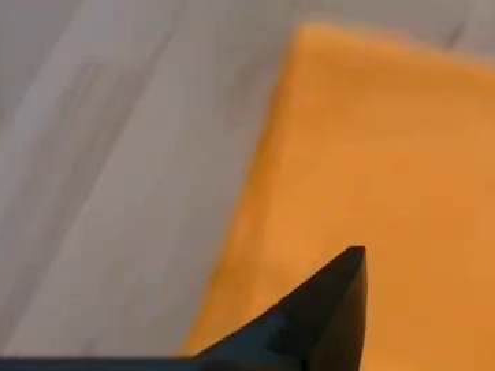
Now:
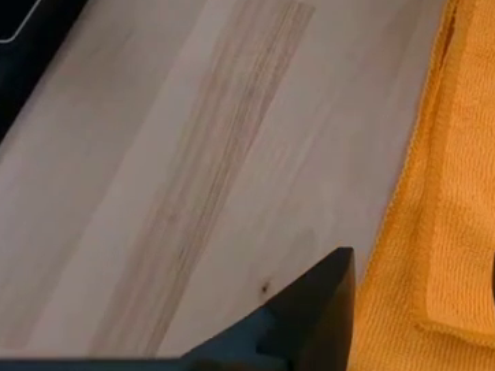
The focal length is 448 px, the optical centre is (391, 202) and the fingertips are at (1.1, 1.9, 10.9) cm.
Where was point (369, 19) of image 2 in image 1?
[205, 86]
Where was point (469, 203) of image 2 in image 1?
[294, 258]
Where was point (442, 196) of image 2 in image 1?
[268, 249]
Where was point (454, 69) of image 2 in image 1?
[284, 128]
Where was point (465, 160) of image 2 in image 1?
[293, 212]
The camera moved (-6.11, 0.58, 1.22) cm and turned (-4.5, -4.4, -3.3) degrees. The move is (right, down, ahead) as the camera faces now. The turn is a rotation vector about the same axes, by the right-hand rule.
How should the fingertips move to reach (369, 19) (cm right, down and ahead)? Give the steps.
In image 1: (205, 86)
Lens distortion: small
Without the rotation = (205, 86) rotated by (4.5, 4.4, 3.3) degrees = (248, 42)
Disparity in x = 248 - 369 = -121 px
Pixels from centre = 248 - 391 = -143 px
Depth = (focal length * move right - pixels from centre * move ahead) / disparity = (448 * (-6.11) - (-143) * 1.22) / (-121) = (-2737.28 - (-174.46)) / (-121) = -2562.82 / (-121) = 21.2 cm
Right of the camera = (x - centre x) * depth / focal length = (369 - 391) * 21.2 / 448 = -1.0 cm
Down from the camera = (y - centre y) * depth / focal length = (19 - 202) * 21.2 / 448 = -8.7 cm
From the fingertips = (right, down, depth) - fingertips = (-1.0, -8.7, 21.2) - (1.1, 1.9, 10.9) = (-2.1, -10.6, 10.3) cm
Between the fingers? no
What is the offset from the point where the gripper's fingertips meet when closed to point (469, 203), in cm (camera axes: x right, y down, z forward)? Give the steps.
In image 1: (294, 258)
Lens distortion: small
Without the rotation = (294, 258) rotated by (4.5, 4.4, 3.3) degrees = (328, 217)
Disparity in x = 328 - 469 = -141 px
Pixels from centre = 328 - 391 = -63 px
Depth = (focal length * move right - pixels from centre * move ahead) / disparity = (448 * (-6.11) - (-63) * 1.22) / (-141) = (-2737.28 - (-76.86)) / (-141) = -2660.42 / (-141) = 18.9 cm
Right of the camera = (x - centre x) * depth / focal length = (469 - 391) * 18.9 / 448 = 3.3 cm
Down from the camera = (y - centre y) * depth / focal length = (203 - 202) * 18.9 / 448 = 0.0 cm
From the fingertips = (right, down, depth) - fingertips = (3.3, 0.0, 18.9) - (1.1, 1.9, 10.9) = (2.2, -1.9, 8.0) cm
Between the fingers? no
